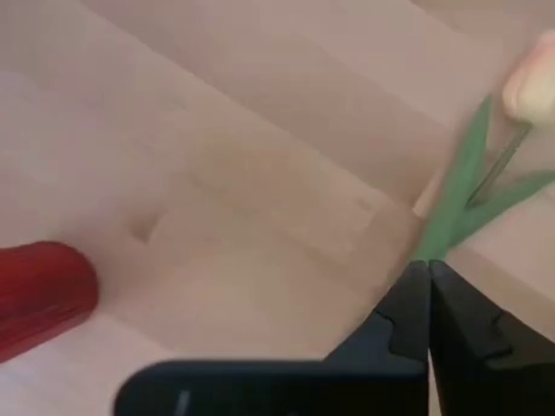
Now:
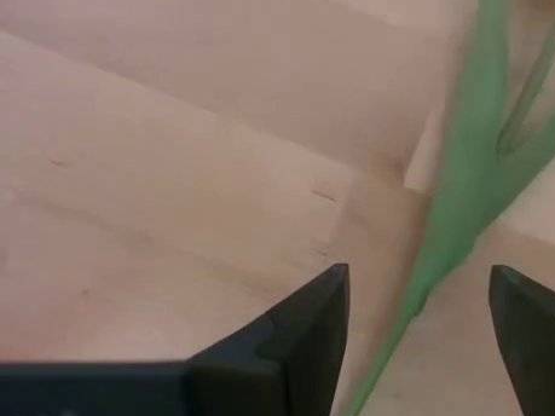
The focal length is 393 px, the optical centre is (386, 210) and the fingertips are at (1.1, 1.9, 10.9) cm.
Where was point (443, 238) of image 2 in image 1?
[429, 246]
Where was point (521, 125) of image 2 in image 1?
[489, 187]
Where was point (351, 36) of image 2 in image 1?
[394, 115]
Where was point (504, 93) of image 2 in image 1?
[480, 169]
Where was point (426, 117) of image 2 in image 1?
[432, 172]
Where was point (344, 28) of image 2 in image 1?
[391, 109]
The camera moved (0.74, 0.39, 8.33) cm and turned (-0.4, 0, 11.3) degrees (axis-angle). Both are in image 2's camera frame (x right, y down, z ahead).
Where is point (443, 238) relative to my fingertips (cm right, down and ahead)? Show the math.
In image 1: (429, 246)
Lens distortion: small
Without the rotation = (429, 246) rotated by (0.4, 0, -11.3) degrees = (435, 234)
Parallax in x = 435 - 443 = -8 px, too small to triangulate
Depth by eye: about 12.9 cm
Right of the camera = (x - centre x) * depth / focal length = (443 - 386) * 12.9 / 393 = 1.9 cm
Down from the camera = (y - centre y) * depth / focal length = (238 - 210) * 12.9 / 393 = 0.9 cm
From the fingertips = (right, down, depth) - fingertips = (1.9, 0.9, 12.9) - (1.1, 1.9, 10.9) = (0.8, -1.0, 2.0) cm
If I closed now, would that point be between the fingertips? no
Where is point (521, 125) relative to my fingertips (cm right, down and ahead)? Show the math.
In image 1: (489, 187)
Lens distortion: small
Without the rotation = (489, 187) rotated by (0.4, 0, -11.3) degrees = (482, 165)
Parallax in y = 165 - 125 = 40 px
Pixels from centre = 165 - 210 = -45 px
Depth = (focal length * move down - pixels from centre * move ahead) / parallax = (393 * 0.39 - (-45) * 8.33) / 40 = (153.27 - (-374.85)) / 40 = 528.12 / 40 = 13.2 cm
Right of the camera = (x - centre x) * depth / focal length = (521 - 386) * 13.2 / 393 = 4.5 cm
Down from the camera = (y - centre y) * depth / focal length = (125 - 210) * 13.2 / 393 = -2.9 cm
From the fingertips = (right, down, depth) - fingertips = (4.5, -2.9, 13.2) - (1.1, 1.9, 10.9) = (3.4, -4.8, 2.3) cm
If I closed now, would that point be between the fingertips? no
